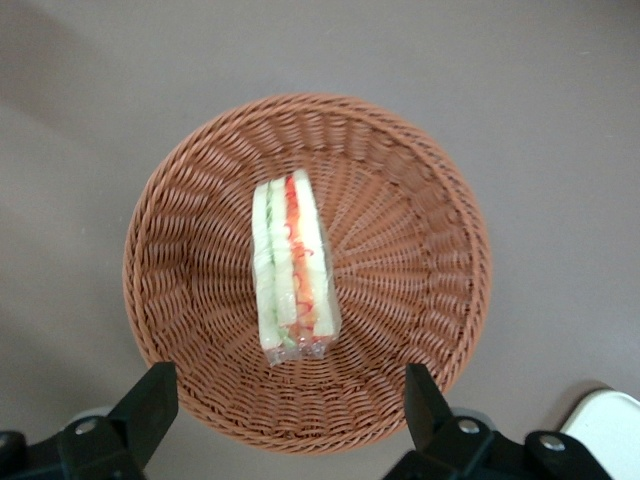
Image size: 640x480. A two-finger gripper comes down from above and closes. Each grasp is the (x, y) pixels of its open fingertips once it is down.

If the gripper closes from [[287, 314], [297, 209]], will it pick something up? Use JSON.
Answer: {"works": false, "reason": "too_narrow"}

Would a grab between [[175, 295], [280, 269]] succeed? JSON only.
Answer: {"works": false, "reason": "finger_hits_object"}

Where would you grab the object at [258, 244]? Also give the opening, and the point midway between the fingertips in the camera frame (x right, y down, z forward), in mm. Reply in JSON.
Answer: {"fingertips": [[240, 271], [344, 253]], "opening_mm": 79, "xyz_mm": [-23, 13, 292]}

